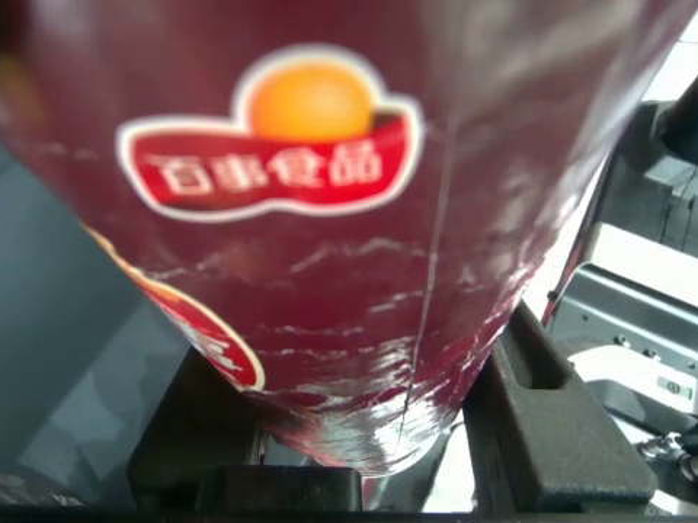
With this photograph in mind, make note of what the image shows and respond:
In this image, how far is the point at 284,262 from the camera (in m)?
0.044

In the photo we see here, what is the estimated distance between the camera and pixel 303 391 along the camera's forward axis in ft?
0.211

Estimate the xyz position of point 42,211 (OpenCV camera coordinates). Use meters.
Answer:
(-0.205, -0.034, 0.313)

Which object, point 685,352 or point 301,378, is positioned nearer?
point 301,378

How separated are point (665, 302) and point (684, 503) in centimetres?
15.4

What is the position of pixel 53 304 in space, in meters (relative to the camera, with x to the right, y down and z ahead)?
(-0.177, 0.026, 0.279)

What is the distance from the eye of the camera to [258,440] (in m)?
0.077

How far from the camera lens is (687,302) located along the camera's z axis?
0.415 metres

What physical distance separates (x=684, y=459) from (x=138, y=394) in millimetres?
384

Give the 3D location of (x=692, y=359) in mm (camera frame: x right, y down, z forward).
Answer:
(284, 81, 414)

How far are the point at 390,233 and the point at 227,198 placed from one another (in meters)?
0.014

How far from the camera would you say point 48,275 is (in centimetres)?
28.9

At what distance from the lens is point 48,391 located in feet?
0.830

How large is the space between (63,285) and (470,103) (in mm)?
312

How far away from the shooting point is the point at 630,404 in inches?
15.40

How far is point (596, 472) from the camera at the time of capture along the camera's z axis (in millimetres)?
66

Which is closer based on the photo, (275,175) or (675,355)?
(275,175)

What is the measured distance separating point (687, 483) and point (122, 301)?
1.355 ft

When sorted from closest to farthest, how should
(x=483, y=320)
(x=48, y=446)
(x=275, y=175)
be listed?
(x=275, y=175)
(x=483, y=320)
(x=48, y=446)

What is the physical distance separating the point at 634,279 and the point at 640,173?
0.131 meters

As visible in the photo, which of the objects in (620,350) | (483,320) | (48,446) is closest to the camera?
(483,320)

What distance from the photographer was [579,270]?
44.1 centimetres

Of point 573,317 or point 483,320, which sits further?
point 573,317
